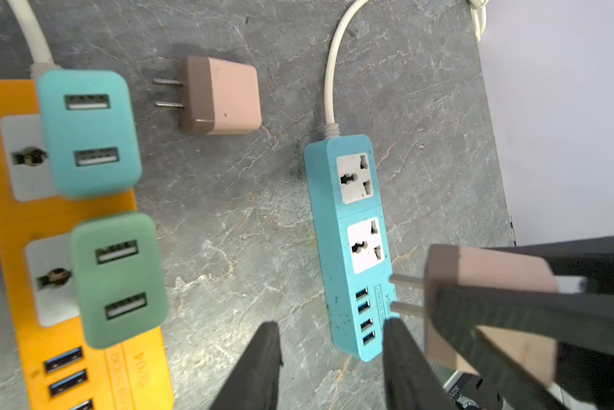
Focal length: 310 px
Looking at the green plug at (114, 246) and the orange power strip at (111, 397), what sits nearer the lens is the green plug.
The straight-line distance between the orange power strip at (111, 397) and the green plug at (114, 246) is 3 inches.
